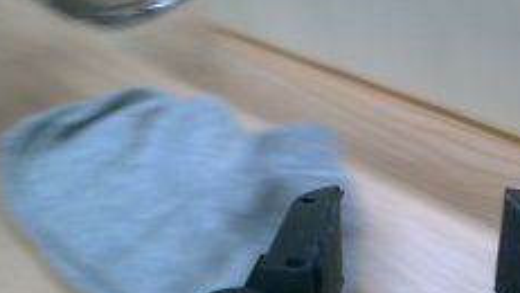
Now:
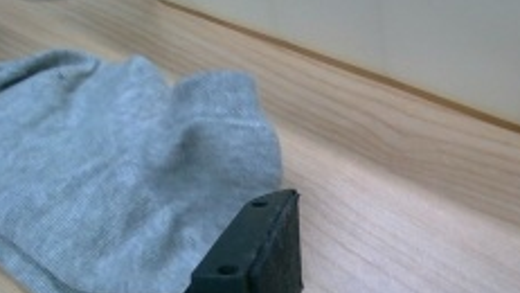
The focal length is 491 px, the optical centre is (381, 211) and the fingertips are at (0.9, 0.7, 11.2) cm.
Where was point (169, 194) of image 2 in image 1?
[248, 238]
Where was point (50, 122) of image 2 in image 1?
[129, 160]
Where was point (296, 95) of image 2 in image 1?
[356, 128]
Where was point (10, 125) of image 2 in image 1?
[91, 163]
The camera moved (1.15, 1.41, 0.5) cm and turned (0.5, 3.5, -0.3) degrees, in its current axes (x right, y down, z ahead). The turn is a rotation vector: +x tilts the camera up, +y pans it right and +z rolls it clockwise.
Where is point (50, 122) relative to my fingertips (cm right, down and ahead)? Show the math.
Match in image 1: (129, 160)
Lens distortion: small
Without the rotation = (129, 160) rotated by (-0.5, -3.5, 0.3) degrees = (90, 161)
Disparity in x = 90 - 50 = 40 px
Pixels from centre = 90 - 381 = -291 px
Depth = (focal length × move right - pixels from centre × move ahead) / disparity = (491 × 1.15 - (-291) × 0.5) / 40 = (564.65 - (-145.5)) / 40 = 710.15 / 40 = 17.8 cm
Right of the camera = (x - centre x) × depth / focal length = (50 - 381) × 17.8 / 491 = -12.0 cm
Down from the camera = (y - centre y) × depth / focal length = (122 - 211) × 17.8 / 491 = -3.2 cm
From the fingertips = (right, down, depth) - fingertips = (-12.0, -3.2, 17.8) - (0.9, 0.7, 11.2) = (-12.9, -3.9, 6.6) cm
Between the fingers? no
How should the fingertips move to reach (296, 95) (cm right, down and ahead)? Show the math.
Match in image 1: (356, 128)
Lens distortion: small
Without the rotation = (356, 128) rotated by (-0.5, -3.5, 0.3) degrees = (326, 132)
Disparity in y = 132 - 95 = 37 px
Pixels from centre = 132 - 211 = -79 px
Depth = (focal length × move down - pixels from centre × move ahead) / disparity = (491 × 1.41 - (-79) × 0.5) / 37 = (692.31 - (-39.5)) / 37 = 731.81 / 37 = 19.8 cm
Right of the camera = (x - centre x) × depth / focal length = (296 - 381) × 19.8 / 491 = -3.4 cm
Down from the camera = (y - centre y) × depth / focal length = (95 - 211) × 19.8 / 491 = -4.7 cm
From the fingertips = (right, down, depth) - fingertips = (-3.4, -4.7, 19.8) - (0.9, 0.7, 11.2) = (-4.3, -5.4, 8.6) cm
Between the fingers? no
